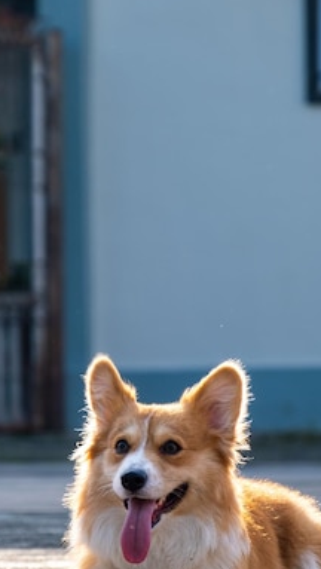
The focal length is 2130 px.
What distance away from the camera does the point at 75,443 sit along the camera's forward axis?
15814 mm

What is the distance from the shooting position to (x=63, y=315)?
1680 centimetres

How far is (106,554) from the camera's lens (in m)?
6.43

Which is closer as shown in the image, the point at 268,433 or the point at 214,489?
the point at 214,489

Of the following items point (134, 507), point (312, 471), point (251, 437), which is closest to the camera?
point (134, 507)

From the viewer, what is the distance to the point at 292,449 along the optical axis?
49.3ft

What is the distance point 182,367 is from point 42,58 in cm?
265

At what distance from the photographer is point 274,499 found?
23.7 feet

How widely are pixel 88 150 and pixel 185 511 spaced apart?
1067cm

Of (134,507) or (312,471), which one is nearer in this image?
(134,507)

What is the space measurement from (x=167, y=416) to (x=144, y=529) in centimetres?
36

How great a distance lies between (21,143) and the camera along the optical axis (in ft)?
55.7

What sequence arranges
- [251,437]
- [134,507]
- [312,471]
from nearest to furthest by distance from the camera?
[134,507] → [312,471] → [251,437]

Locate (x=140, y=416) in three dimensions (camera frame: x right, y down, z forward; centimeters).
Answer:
(-6, 40, 643)

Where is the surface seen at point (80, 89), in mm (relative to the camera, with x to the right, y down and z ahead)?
(-632, -1548, 16951)

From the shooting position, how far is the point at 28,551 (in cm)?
888

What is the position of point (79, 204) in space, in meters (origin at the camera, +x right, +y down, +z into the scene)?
(-0.64, -0.64, 16.92)

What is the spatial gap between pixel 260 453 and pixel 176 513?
8130 mm

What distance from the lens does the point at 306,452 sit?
14.8m

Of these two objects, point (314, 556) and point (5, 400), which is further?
point (5, 400)

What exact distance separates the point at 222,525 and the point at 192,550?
12cm

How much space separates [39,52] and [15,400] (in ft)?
8.92

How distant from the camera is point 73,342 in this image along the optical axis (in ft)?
55.2
